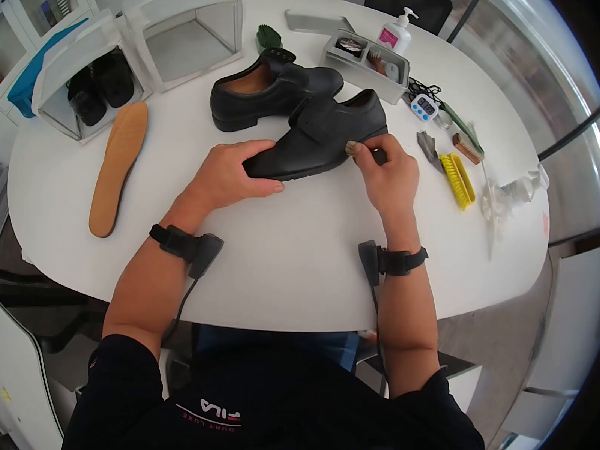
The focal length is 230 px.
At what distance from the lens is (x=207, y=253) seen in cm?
31.2

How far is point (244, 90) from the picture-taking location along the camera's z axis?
37.4cm

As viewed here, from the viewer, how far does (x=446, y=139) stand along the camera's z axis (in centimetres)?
48.4

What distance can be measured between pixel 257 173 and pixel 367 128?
19.6 centimetres

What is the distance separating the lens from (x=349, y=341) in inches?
18.17

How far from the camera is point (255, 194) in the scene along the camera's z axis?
0.31 metres

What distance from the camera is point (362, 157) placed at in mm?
302

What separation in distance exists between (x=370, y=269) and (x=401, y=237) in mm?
78

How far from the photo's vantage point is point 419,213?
41.7 centimetres

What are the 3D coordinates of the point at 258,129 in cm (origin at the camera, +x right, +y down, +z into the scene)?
(-7.4, -17.7, 39.8)

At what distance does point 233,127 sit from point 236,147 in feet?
0.37

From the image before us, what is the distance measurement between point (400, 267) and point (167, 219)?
33.9 centimetres

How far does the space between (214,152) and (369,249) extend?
10.60 inches

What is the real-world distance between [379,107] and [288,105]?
17.0cm

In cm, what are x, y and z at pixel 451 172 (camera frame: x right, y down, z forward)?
(35.3, -11.5, 43.6)

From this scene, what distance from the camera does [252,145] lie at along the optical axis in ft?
1.02

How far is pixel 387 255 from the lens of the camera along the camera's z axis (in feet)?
1.07

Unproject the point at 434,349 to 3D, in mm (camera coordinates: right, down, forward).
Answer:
(222, 198, 284)
